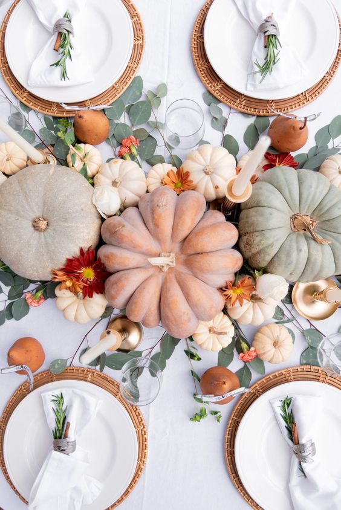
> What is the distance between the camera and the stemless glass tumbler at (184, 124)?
About 110.0 cm
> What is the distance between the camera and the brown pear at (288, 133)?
About 104.9 cm
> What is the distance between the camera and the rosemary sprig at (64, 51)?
About 108.1 cm
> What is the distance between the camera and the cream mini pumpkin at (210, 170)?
About 102.7 cm
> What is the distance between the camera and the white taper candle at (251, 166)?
About 79.1 cm
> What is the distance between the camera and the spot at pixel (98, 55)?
About 112.0 cm
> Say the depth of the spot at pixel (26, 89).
About 113.6 cm
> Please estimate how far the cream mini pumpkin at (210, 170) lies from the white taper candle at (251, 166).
About 24.3 cm
